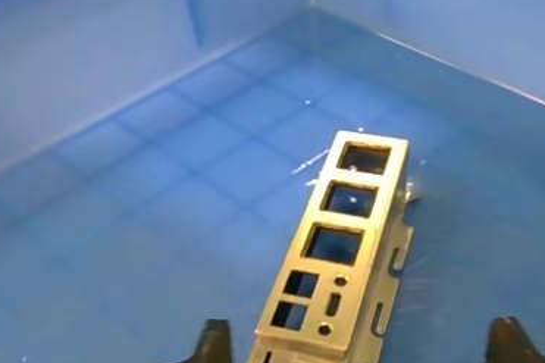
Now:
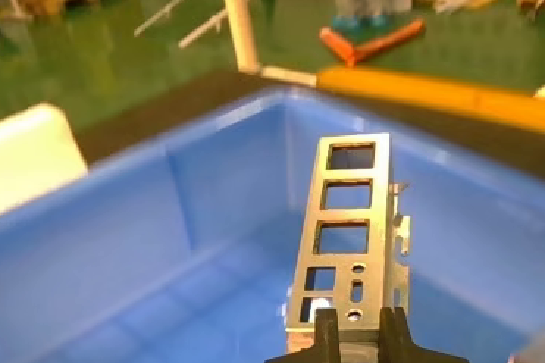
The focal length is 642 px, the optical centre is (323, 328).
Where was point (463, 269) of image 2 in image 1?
[510, 52]
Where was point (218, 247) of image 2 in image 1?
[231, 45]
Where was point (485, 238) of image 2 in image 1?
[539, 5]
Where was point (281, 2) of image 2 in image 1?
out of view
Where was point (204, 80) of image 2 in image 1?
out of view
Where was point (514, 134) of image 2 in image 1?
out of view
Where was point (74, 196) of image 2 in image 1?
out of view
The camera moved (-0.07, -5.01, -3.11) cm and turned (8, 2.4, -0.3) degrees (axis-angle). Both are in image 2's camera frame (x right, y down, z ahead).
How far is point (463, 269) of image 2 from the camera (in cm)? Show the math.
Match in image 1: (510, 52)
Lens distortion: small
Without the rotation = (510, 52) rotated by (-8, -2.4, 0.3) degrees = (474, 156)
Disparity in y = 156 − 269 = -113 px
Pixels from centre = 156 − 328 = -172 px
Depth = (focal length × move down − pixels from centre × move ahead) / disparity = (642 × (-5.01) − (-172) × (-3.11)) / (-113) = (-3216.42 − 534.92) / (-113) = -3751.34 / (-113) = 33.2 cm
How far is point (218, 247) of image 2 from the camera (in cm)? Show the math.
Match in image 1: (231, 45)
Lens distortion: small
Without the rotation = (231, 45) rotated by (-8, -2.4, 0.3) degrees = (210, 144)
Disparity in y = 144 − 247 = -103 px
Pixels from centre = 144 − 328 = -184 px
Depth = (focal length × move down − pixels from centre × move ahead) / disparity = (642 × (-5.01) − (-184) × (-3.11)) / (-103) = (-3216.42 − 572.24) / (-103) = -3788.66 / (-103) = 36.8 cm
